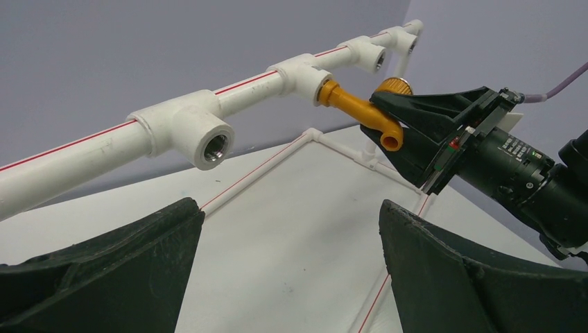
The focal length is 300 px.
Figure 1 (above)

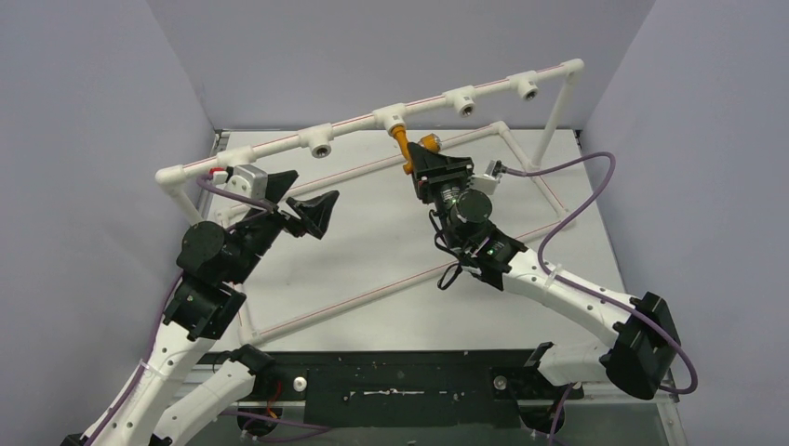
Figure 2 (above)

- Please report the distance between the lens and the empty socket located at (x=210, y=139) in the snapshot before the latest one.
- 19.9 centimetres
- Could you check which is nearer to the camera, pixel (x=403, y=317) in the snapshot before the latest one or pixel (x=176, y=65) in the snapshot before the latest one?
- pixel (x=403, y=317) in the snapshot before the latest one
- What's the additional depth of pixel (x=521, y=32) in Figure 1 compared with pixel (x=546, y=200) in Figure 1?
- 41.1 centimetres
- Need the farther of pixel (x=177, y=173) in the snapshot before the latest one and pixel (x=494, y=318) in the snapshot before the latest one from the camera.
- pixel (x=177, y=173) in the snapshot before the latest one
